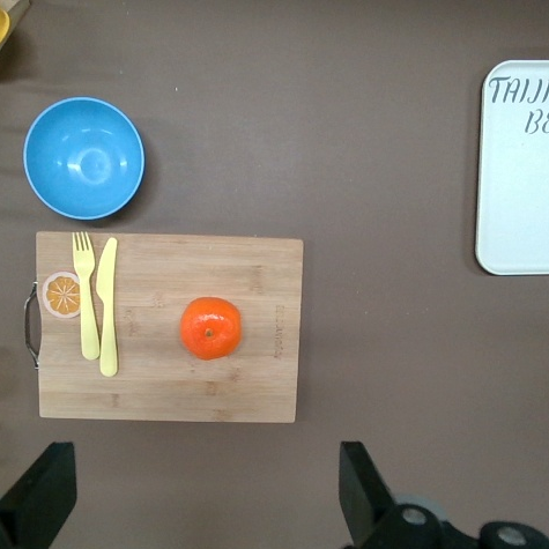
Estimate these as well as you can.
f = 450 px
Is a left pan the correct fix for the cutting board at pixel [160, 381] being off-centre?
=> yes
When the cutting board at pixel [160, 381] is dragged toward the photo's centre, which side of it trails, right or left?
=> left
